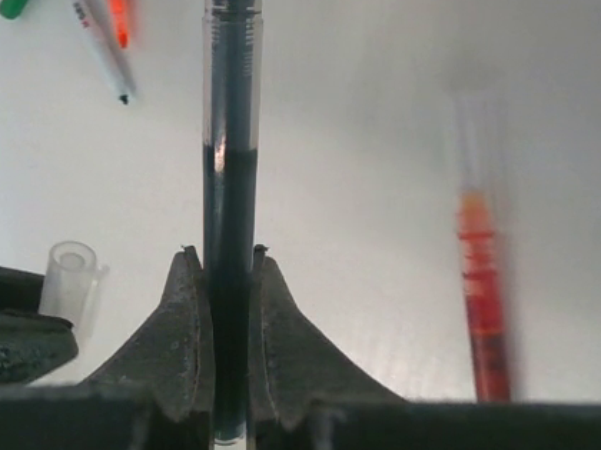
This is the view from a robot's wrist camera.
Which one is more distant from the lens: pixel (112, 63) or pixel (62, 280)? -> Pixel (112, 63).
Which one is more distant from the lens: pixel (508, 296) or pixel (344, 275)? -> Pixel (344, 275).
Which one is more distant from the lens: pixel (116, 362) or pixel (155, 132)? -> Pixel (155, 132).
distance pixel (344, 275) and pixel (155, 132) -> About 4.2 inches.
